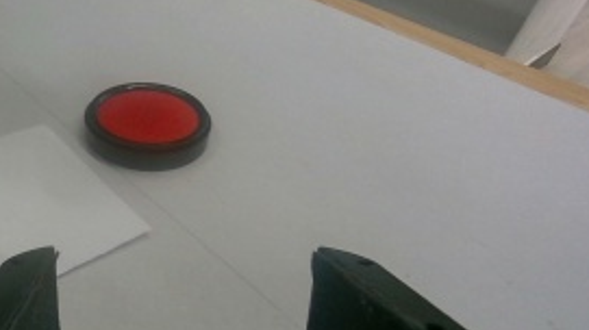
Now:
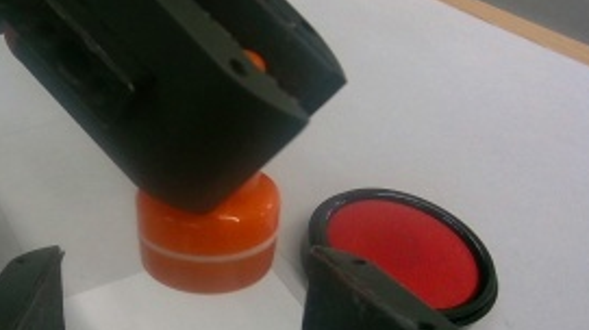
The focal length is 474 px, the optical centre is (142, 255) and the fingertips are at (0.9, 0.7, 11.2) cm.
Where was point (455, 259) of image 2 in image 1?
[184, 116]
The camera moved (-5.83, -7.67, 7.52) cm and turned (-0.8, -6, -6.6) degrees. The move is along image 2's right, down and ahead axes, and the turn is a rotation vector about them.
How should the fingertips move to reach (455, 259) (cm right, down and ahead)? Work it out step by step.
Same point in image 1: (184, 116)
Lens distortion: small
With the camera's turn undone = (184, 116) rotated by (0.8, 6, 6.6) degrees = (251, 115)
Disparity in x = 251 − 455 = -204 px
Pixels from centre = 251 − 142 = 109 px
Depth = (focal length × move right − pixels from centre × move ahead) ÷ disparity = (474 × (-5.83) − 109 × 7.52) ÷ (-204) = (-2763.42 − 819.68) ÷ (-204) = -3583.1 ÷ (-204) = 17.6 cm
Right of the camera ≈ 11.8 cm
Down from the camera ≈ 0.1 cm
From the fingertips = (right, down, depth) − fingertips = (11.8, 0.1, 17.6) − (0.9, 0.7, 11.2) = (10.9, -0.6, 6.4) cm
Would closing now pinch that exact spot? no
